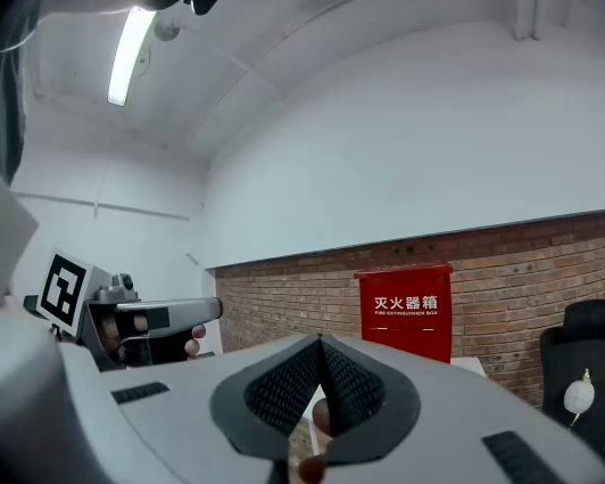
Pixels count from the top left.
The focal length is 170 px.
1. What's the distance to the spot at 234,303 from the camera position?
197.9 cm.
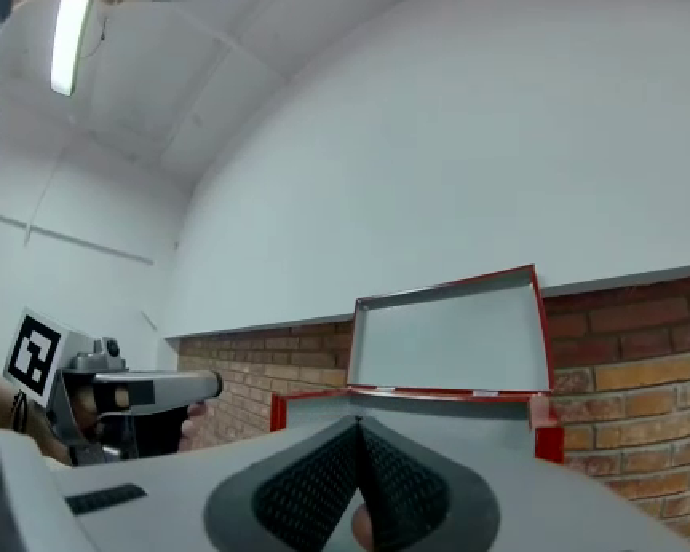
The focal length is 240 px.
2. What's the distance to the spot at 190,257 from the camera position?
176.4 cm.
